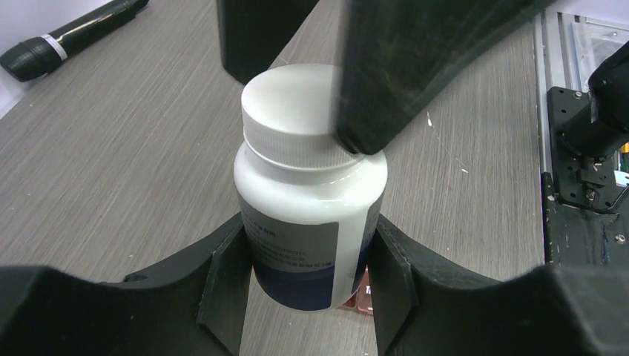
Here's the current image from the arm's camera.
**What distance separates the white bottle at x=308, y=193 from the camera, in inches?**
Close to 3.5 inches.

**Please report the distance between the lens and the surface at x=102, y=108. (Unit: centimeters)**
Roughly 44.0 centimeters from the viewpoint.

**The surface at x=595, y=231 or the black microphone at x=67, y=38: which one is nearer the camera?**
The surface at x=595, y=231 is nearer the lens.

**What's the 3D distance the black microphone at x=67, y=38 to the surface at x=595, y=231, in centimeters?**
roughly 75.0 centimeters

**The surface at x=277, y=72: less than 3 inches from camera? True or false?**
false

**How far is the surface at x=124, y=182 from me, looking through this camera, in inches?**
15.2 inches.

